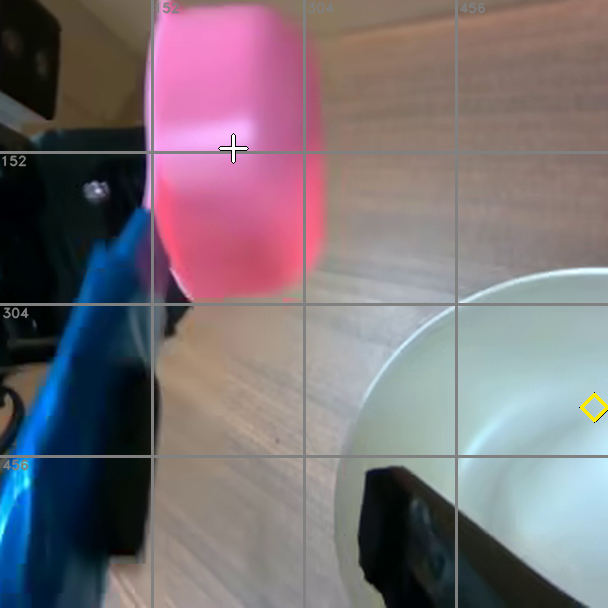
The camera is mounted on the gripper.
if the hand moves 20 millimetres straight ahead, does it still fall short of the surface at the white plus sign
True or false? True
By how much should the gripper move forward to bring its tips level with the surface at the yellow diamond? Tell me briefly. Around 132 millimetres forward.
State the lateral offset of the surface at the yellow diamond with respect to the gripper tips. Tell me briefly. Around 156 millimetres to the right.
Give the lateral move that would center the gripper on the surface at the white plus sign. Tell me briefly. 3 millimetres to the right, more or less.
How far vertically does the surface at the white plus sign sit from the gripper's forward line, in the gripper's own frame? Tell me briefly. Should be 44 millimetres up.
